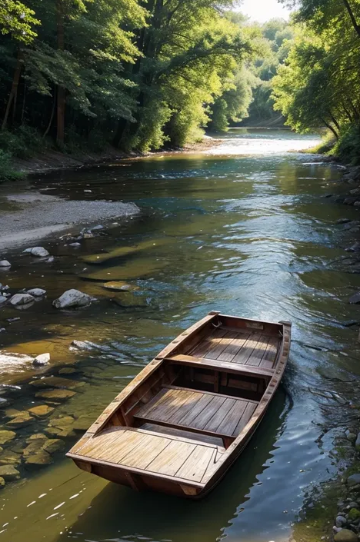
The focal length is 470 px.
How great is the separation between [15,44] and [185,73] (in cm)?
1584

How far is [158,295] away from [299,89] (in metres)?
20.9

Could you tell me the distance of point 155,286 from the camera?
9.24 meters

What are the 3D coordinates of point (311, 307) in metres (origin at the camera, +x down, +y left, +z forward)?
(0.65, -2.29, 8.20)

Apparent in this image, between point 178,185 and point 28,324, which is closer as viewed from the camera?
point 28,324

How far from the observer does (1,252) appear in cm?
1134

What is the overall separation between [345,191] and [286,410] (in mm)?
15919

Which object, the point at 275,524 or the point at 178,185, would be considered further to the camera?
the point at 178,185

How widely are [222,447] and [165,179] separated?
67.7 ft

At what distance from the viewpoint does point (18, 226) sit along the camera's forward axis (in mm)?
13384

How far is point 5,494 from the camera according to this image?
3.88 m

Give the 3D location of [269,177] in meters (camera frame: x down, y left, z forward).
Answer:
(-4.83, -4.61, 24.17)

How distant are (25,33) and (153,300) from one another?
11.1m

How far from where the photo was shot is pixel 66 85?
2316cm

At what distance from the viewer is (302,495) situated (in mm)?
3858

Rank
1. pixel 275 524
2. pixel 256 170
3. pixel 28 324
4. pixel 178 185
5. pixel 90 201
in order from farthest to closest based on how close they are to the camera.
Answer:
pixel 256 170, pixel 178 185, pixel 90 201, pixel 28 324, pixel 275 524

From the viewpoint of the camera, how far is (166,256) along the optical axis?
11352mm

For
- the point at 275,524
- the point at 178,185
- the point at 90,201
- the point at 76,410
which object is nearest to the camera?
the point at 275,524

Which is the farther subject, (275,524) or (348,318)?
(348,318)

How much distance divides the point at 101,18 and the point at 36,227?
16522 millimetres

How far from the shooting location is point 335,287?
360 inches

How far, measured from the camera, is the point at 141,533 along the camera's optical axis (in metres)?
3.53

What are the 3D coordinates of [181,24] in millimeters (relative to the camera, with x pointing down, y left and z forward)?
(-18273, -142, 34890)
